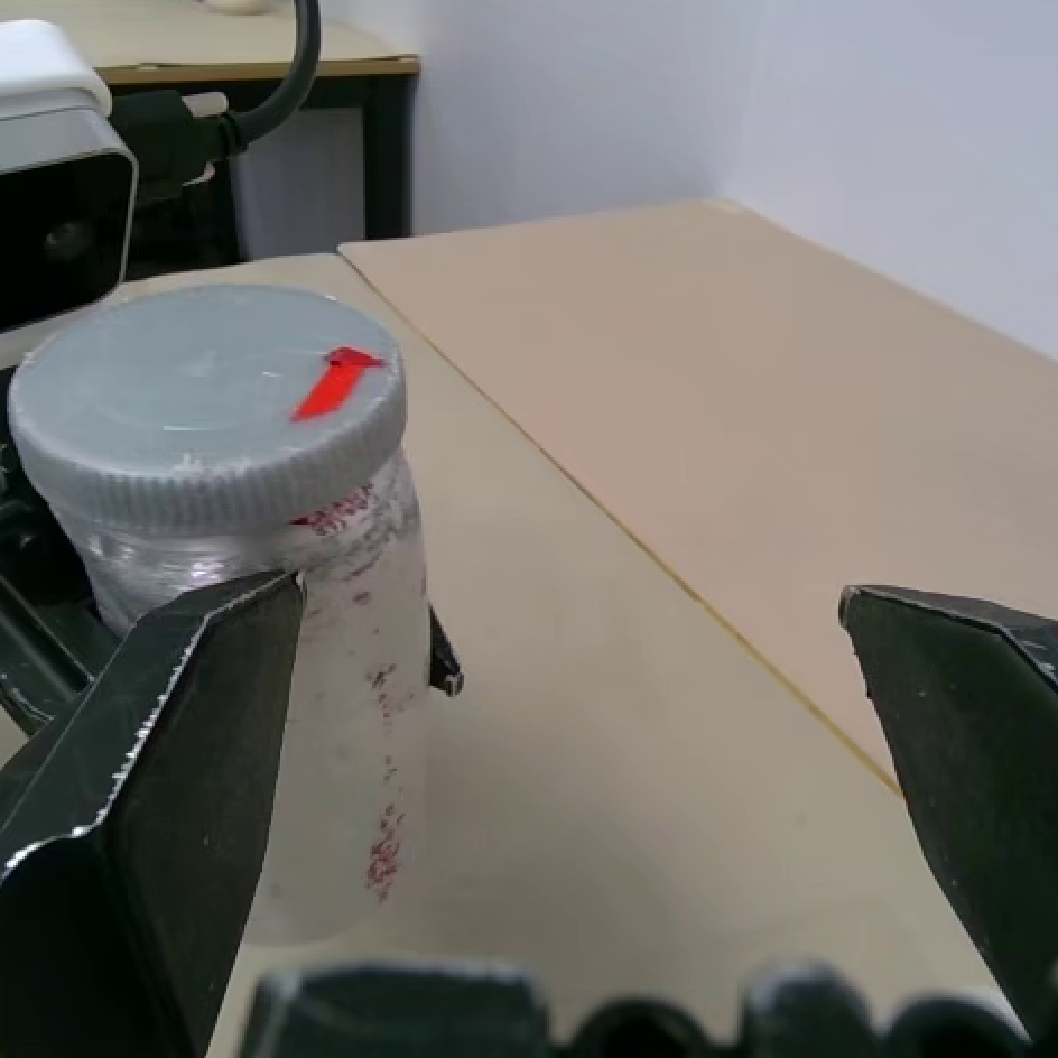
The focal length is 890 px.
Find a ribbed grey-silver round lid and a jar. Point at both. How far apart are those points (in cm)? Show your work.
Ribbed grey-silver round lid: pixel (155, 424), depth ≈ 11.8 cm
Jar: pixel (211, 431), depth ≈ 11.6 cm
Difference in the image plane ≈ 0.8 cm
Depth difference = 11.8 − 11.6 = 0.2 cm
Total distance = √(difference in the image plane² + depth difference²) = √(0.8² + 0.2²) = 0.8 cm
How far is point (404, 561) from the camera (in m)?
0.138
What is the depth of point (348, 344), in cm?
13.7
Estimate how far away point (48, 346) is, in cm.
14.1
